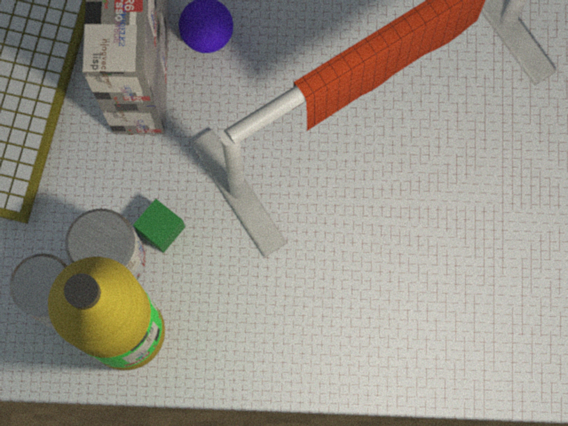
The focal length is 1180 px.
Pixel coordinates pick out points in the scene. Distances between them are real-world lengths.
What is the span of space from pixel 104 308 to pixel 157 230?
26.8 cm

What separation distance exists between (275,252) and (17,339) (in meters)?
0.307

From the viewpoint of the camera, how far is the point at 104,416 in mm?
2047

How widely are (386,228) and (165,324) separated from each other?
0.900 feet

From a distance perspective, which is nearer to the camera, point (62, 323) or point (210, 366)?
point (62, 323)

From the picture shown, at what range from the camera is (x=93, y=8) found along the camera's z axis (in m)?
1.176

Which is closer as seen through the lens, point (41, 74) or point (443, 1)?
point (443, 1)

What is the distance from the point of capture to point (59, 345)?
1328 millimetres

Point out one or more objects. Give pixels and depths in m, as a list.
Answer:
- ball (206, 26): 1.345 m
- block (159, 225): 1.318 m

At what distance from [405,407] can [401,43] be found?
1.359 ft

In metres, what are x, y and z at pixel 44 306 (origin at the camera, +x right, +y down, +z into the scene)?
(-0.246, 0.096, 1.215)

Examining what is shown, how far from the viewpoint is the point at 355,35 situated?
4.620 ft

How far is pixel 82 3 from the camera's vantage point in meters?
1.401

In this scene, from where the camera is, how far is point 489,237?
4.451 feet

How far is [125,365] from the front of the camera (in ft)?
4.144

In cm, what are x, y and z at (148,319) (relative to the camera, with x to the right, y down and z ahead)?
(-13.4, 10.6, 116.9)

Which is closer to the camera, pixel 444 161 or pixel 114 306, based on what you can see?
pixel 114 306

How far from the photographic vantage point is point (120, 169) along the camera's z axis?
137.2 cm
